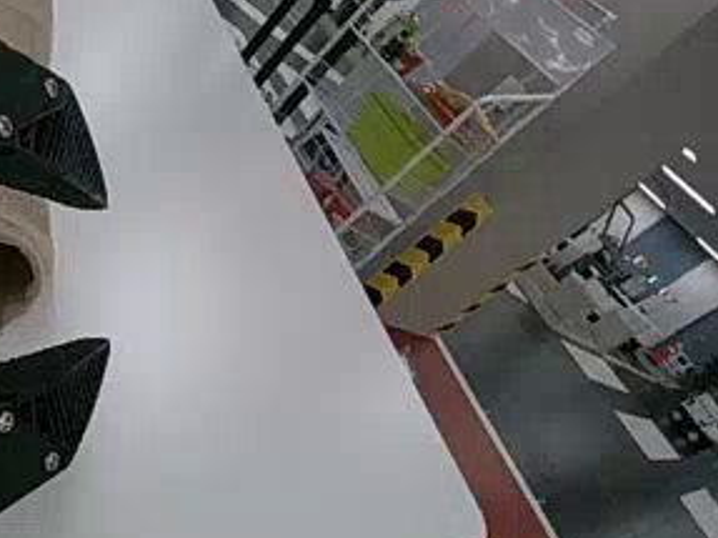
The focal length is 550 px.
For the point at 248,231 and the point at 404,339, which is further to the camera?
the point at 404,339

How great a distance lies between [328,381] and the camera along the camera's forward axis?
19.44 inches

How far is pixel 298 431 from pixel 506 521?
8.486 feet

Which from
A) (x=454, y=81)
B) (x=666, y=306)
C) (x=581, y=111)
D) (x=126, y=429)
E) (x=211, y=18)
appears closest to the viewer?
(x=126, y=429)

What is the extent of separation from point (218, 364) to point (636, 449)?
6.06 meters

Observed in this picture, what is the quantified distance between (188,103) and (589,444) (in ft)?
14.82

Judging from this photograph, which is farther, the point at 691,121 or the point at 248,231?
the point at 691,121

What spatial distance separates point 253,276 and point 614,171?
252.4 cm

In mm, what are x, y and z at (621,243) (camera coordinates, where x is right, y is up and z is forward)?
(4540, 437, 10012)

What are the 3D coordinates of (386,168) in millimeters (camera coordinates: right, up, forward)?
(86, 337, 1852)

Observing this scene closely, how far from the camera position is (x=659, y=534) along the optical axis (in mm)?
4189

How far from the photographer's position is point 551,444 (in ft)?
12.24

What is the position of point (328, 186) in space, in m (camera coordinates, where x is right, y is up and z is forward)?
(-0.119, 0.311, 2.051)

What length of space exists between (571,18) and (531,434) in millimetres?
2564

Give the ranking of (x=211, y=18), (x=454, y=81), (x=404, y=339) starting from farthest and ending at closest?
(x=404, y=339), (x=454, y=81), (x=211, y=18)

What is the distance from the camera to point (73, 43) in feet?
1.78

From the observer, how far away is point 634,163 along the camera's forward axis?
2.67m

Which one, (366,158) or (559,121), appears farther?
(559,121)

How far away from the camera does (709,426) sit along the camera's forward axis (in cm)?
906.6

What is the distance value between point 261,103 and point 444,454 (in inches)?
24.81

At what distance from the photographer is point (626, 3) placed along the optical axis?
2.25 m

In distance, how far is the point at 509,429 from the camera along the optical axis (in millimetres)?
3348

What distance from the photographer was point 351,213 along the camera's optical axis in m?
2.04
